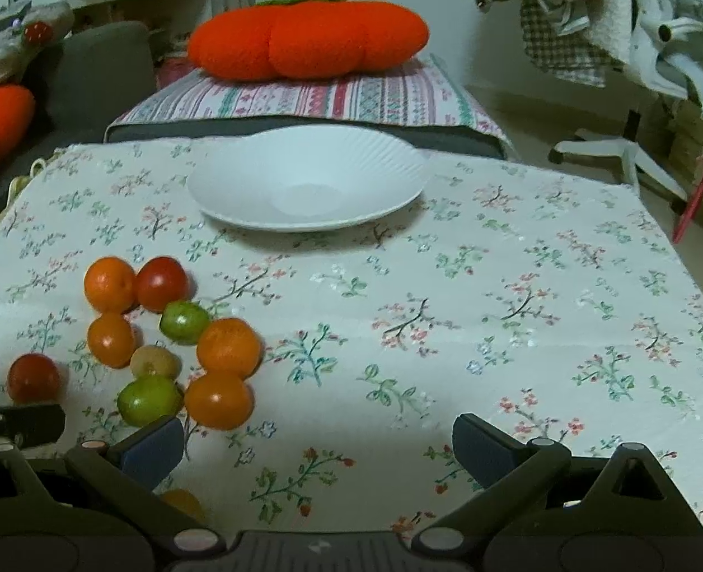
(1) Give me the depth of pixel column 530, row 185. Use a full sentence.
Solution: Pixel column 530, row 185 sits 445 millimetres from the camera.
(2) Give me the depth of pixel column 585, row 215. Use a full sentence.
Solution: Pixel column 585, row 215 sits 405 millimetres from the camera.
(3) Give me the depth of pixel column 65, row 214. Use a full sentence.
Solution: Pixel column 65, row 214 sits 377 millimetres from the camera.
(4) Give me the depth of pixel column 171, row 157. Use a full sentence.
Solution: Pixel column 171, row 157 sits 462 millimetres from the camera.
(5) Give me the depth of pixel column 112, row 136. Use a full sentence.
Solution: Pixel column 112, row 136 sits 501 millimetres from the camera.
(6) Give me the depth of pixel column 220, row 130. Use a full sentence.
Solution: Pixel column 220, row 130 sits 499 millimetres from the camera.
